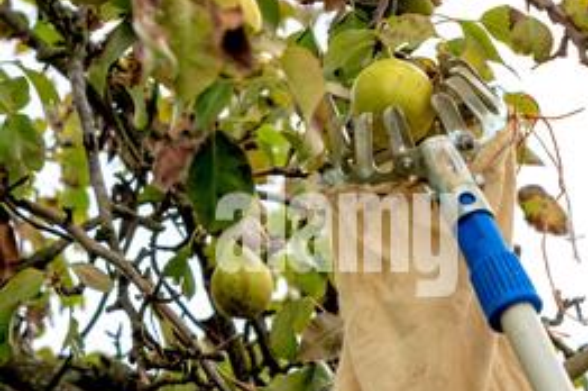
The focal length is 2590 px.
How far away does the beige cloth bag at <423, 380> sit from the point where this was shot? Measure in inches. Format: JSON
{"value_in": 61.7}
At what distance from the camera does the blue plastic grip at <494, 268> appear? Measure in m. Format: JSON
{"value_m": 1.476}
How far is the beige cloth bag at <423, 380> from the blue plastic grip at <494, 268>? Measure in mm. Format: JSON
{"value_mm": 119}
